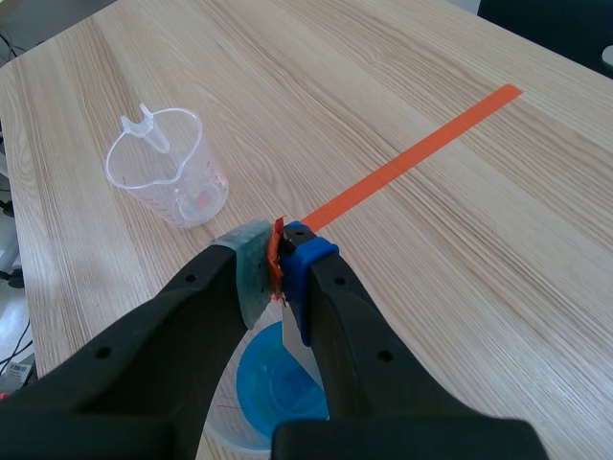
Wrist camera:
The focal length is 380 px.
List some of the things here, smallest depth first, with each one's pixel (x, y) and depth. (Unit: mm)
1. clear plastic measuring cup: [261, 387]; 266 mm
2. orange tape strip: [386, 173]; 356 mm
3. clear plastic measuring cup: [165, 160]; 378 mm

